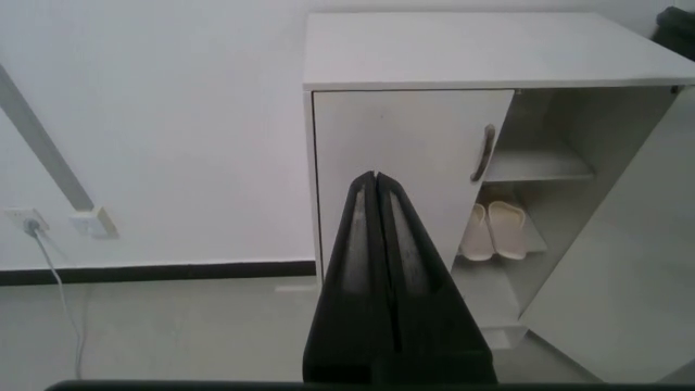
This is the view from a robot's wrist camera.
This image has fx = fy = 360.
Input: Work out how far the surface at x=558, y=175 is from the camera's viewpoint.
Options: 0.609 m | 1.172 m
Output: 0.609 m
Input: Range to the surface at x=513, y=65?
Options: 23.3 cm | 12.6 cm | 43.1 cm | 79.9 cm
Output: 43.1 cm
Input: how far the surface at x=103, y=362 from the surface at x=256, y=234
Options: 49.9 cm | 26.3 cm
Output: 49.9 cm
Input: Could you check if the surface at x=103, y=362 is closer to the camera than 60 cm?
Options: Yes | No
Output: No
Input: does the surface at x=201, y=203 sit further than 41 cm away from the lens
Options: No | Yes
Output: Yes
